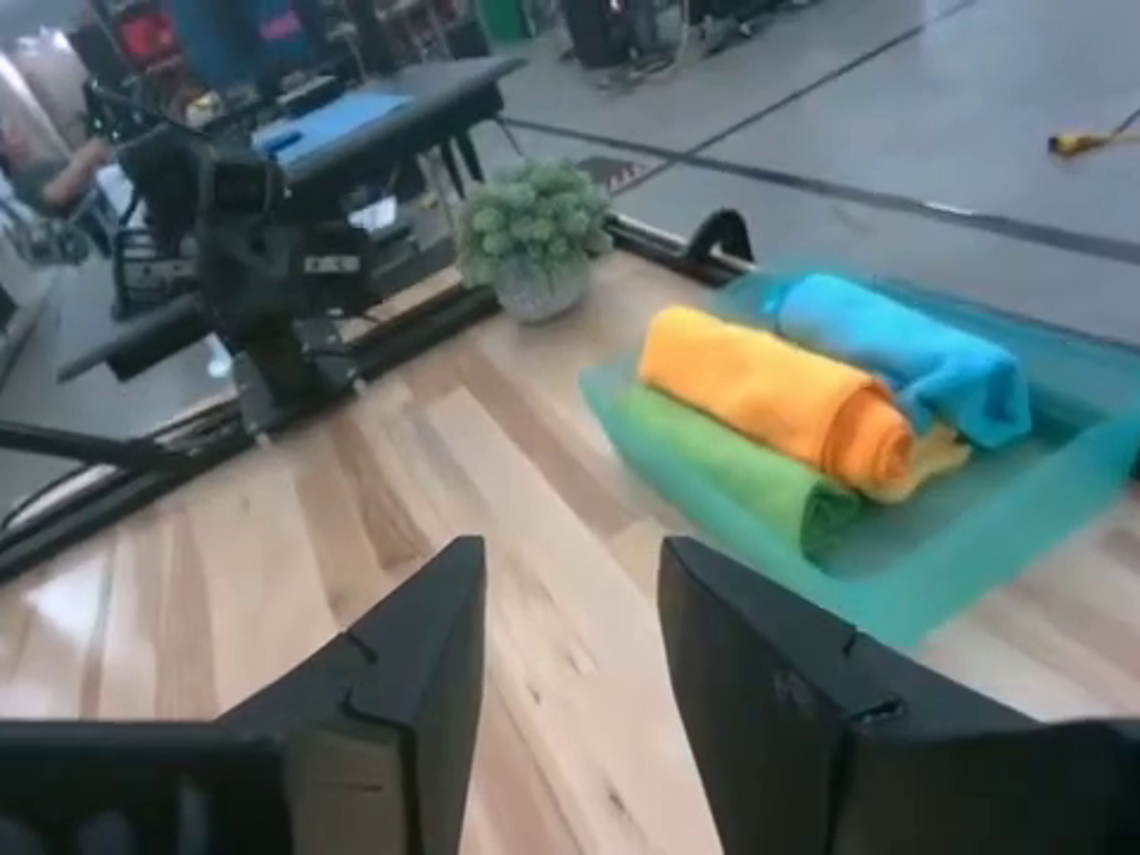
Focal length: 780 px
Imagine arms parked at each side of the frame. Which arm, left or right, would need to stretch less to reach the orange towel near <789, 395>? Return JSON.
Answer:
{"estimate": "right"}
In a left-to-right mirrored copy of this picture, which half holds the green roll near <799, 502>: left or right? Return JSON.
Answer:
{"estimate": "left"}
